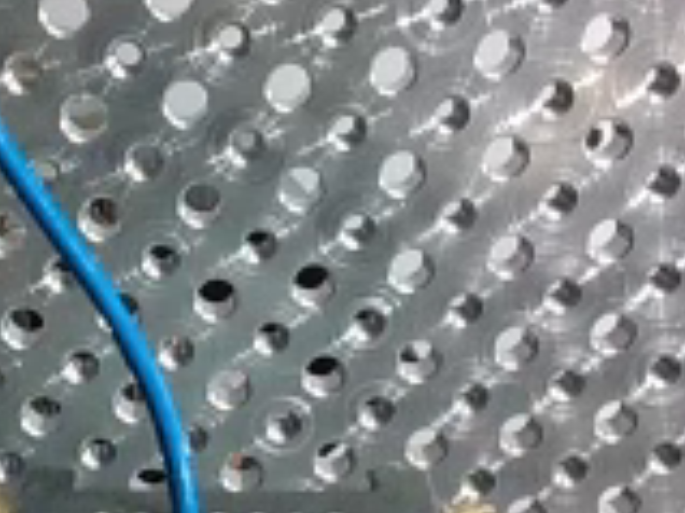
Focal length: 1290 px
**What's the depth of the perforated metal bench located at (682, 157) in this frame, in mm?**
It's 268 mm away.

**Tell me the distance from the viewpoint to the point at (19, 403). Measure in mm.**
The point at (19, 403) sits about 266 mm away.

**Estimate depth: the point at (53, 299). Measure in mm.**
260 mm.

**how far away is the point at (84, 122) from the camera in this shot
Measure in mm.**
That's 252 mm.

